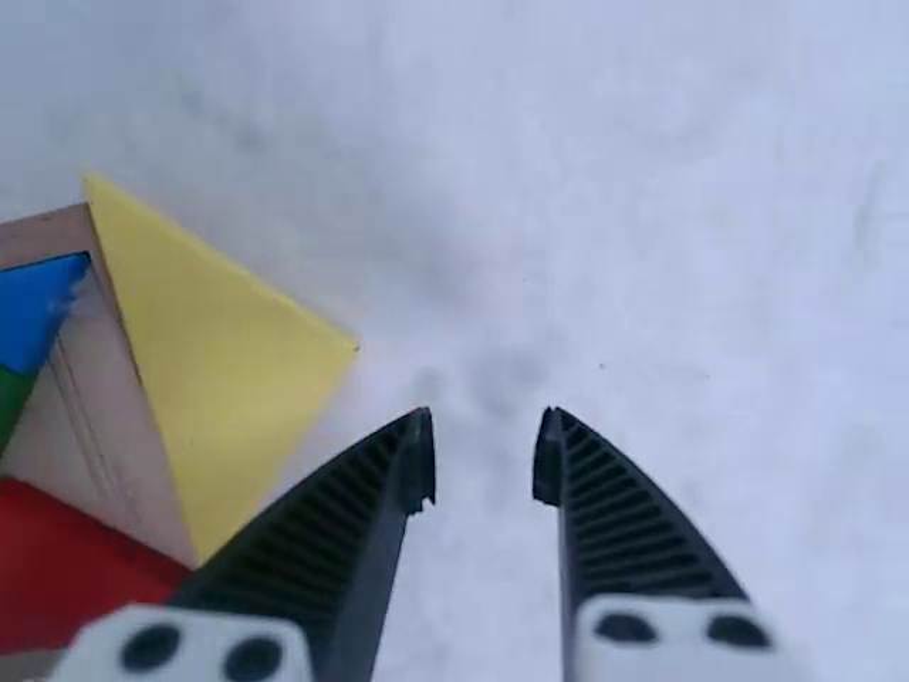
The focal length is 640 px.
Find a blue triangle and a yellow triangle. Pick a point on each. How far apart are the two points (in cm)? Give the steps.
Blue triangle: at (36, 291), depth ~ 15.9 cm
Yellow triangle: at (242, 368), depth ~ 16.6 cm
Gap across the image ~ 5.2 cm
Depth gap = 16.6 - 15.9 = 0.7 cm
Distance = sqrt(gap across the image**2 + depth gap**2) = sqrt(5.2**2 + 0.7**2) = 5.2 cm
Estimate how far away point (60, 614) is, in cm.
18.2
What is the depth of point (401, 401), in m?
0.169
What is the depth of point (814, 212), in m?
0.151
